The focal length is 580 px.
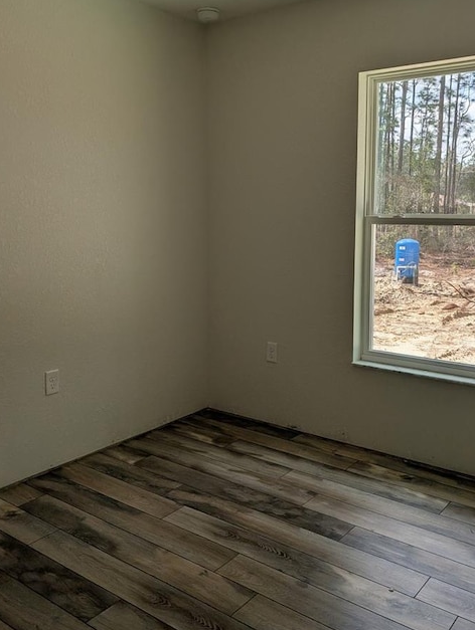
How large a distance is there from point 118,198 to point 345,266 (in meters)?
1.36

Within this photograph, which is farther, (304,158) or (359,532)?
(304,158)

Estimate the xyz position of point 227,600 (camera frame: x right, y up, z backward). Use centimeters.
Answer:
(-3, -99, -213)

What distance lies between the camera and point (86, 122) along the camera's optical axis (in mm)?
3089

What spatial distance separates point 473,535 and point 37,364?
2193mm

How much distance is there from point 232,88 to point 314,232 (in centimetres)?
108

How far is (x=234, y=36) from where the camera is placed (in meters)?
3.53

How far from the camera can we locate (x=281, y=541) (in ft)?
8.17

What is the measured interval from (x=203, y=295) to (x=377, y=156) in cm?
148

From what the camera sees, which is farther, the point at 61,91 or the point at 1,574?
the point at 61,91

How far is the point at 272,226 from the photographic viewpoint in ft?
11.7

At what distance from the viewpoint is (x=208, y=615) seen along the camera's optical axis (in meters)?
2.05

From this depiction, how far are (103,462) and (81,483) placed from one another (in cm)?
25

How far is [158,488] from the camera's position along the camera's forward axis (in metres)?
2.96

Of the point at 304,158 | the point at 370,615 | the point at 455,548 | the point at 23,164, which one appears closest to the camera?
the point at 370,615

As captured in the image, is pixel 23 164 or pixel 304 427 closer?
pixel 23 164

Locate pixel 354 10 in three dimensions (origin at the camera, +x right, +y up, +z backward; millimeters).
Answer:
(636, 1656, -3039)

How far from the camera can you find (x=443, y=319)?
3107 millimetres

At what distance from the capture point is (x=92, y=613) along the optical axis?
2.07 m

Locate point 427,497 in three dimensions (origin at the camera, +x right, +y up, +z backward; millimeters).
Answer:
(907, -870, -2828)

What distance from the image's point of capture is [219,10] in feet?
11.0

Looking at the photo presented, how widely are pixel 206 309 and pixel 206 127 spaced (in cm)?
122

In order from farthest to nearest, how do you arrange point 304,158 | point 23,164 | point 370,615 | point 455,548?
point 304,158 > point 23,164 > point 455,548 > point 370,615
